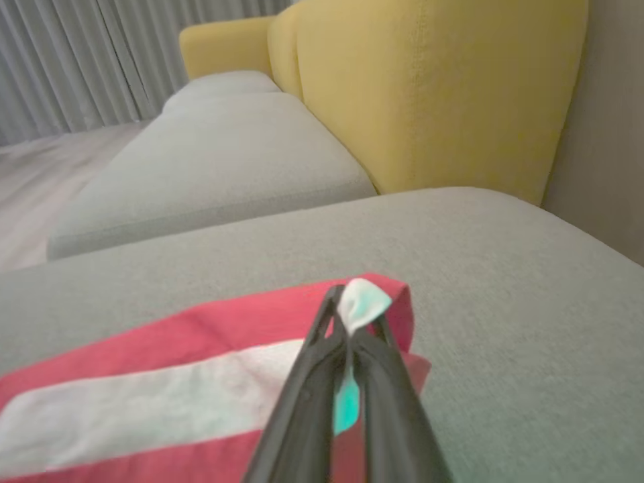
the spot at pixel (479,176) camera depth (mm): 549
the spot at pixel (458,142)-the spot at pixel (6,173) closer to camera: spot at pixel (458,142)
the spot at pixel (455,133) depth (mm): 509
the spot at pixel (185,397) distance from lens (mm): 142
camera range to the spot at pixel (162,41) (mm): 3060
